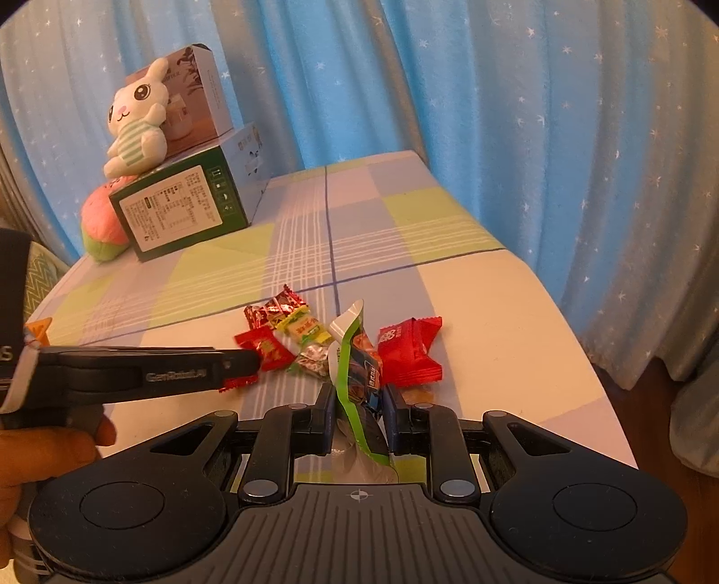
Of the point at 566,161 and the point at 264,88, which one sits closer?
the point at 264,88

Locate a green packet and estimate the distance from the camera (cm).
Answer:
[356, 360], 13.4 cm

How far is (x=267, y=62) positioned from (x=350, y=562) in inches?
28.28

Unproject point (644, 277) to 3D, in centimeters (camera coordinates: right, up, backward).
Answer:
(78.2, 9.1, -67.3)

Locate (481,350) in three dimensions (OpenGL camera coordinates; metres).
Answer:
(0.085, -0.027, -0.221)

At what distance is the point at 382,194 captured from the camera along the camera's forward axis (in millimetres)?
444

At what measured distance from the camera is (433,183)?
0.45 m

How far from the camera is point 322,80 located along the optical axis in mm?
603

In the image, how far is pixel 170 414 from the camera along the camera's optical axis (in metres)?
0.23

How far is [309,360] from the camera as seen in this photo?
0.743 ft

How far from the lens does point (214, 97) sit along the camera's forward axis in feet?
1.52

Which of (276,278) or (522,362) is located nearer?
(522,362)

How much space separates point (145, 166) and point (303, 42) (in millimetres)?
423

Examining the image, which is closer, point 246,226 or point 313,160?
point 246,226

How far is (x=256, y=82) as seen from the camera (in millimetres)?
523

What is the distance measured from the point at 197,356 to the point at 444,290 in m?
0.20

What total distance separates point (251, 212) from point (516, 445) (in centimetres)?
47.7

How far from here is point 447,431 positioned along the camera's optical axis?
80mm
